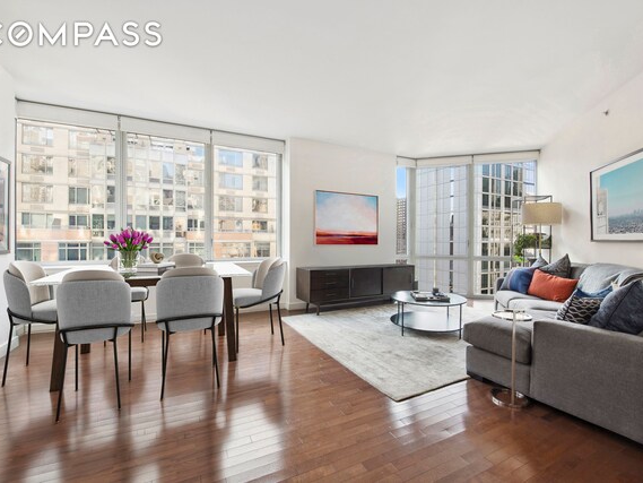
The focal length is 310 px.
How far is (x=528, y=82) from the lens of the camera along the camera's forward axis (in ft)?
10.4

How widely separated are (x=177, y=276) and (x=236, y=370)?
1010mm

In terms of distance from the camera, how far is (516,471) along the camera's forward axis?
1.57 metres

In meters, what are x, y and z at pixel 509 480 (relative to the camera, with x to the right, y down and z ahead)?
(0.90, 1.14, 1.51)

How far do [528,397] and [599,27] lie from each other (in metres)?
2.80

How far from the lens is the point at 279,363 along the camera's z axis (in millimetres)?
2877

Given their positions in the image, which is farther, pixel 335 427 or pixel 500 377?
pixel 500 377

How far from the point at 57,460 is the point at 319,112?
388 centimetres

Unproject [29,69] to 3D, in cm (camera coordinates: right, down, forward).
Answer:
(-279, -164, 298)

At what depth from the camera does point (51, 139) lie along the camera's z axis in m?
3.87

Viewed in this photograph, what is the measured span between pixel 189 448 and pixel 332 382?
1138mm

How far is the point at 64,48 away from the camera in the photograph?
260cm

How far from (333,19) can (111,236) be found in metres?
2.56

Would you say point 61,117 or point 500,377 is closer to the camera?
point 500,377

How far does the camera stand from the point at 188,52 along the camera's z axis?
2.69 metres

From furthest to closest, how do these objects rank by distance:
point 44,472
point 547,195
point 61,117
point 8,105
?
point 547,195 > point 61,117 > point 8,105 > point 44,472

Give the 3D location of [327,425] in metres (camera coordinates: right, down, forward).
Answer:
(0.03, 1.13, 1.93)

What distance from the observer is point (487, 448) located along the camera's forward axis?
174 centimetres

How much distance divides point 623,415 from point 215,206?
4659 millimetres

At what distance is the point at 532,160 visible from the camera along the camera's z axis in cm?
550

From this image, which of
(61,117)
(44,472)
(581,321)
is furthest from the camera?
(61,117)

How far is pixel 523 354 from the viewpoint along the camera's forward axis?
2.19m

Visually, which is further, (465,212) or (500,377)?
(465,212)
